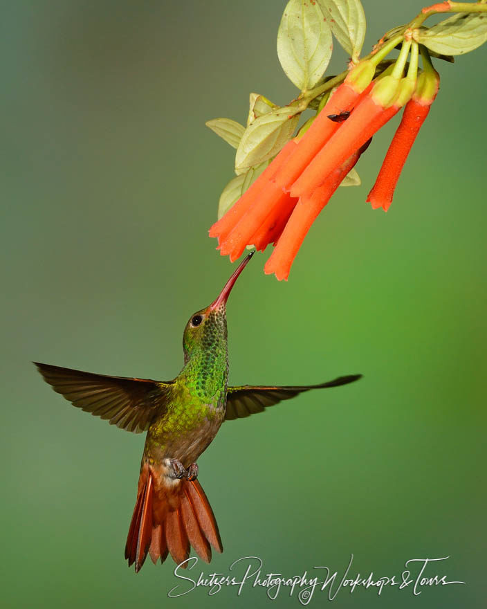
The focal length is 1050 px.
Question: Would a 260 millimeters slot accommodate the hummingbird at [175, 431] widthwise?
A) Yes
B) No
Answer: A)

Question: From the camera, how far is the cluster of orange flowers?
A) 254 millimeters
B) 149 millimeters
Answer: A)

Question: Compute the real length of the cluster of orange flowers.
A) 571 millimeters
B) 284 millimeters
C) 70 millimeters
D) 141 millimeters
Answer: C)

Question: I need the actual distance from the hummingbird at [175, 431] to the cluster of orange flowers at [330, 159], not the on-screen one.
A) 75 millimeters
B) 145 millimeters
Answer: B)

